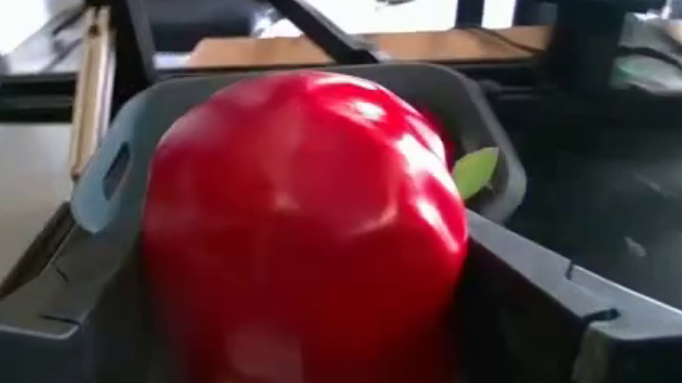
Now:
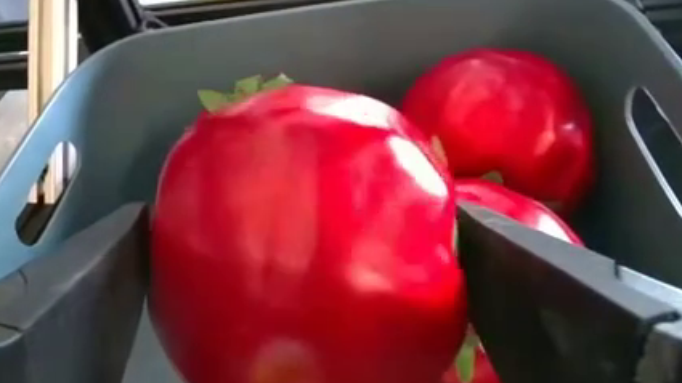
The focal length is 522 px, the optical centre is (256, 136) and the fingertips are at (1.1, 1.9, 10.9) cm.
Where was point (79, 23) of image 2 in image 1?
[110, 74]
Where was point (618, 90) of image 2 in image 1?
[460, 128]
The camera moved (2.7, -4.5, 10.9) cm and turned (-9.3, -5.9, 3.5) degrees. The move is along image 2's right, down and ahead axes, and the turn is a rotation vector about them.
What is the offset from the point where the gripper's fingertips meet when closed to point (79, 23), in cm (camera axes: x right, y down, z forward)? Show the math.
Match in image 1: (110, 74)
Lens distortion: small
With the camera's turn undone = (110, 74) rotated by (9.3, 5.9, -3.5) degrees = (157, -4)
Disparity in x = 157 - 79 = 78 px
Pixels from centre = 157 - 256 = -99 px
Depth = (focal length × move right - pixels from centre × move ahead) / disparity = (522 × 2.7 - (-99) × 10.9) / 78 = (1409.4 - (-1079.1)) / 78 = 2488.5 / 78 = 31.9 cm
Right of the camera = (x - centre x) × depth / focal length = (79 - 256) × 31.9 / 522 = -10.8 cm
Down from the camera = (y - centre y) × depth / focal length = (23 - 136) × 31.9 / 522 = -6.9 cm
From the fingertips = (right, down, depth) - fingertips = (-10.8, -6.9, 31.9) - (1.1, 1.9, 10.9) = (-11.9, -8.8, 21.0) cm
Between the fingers? no
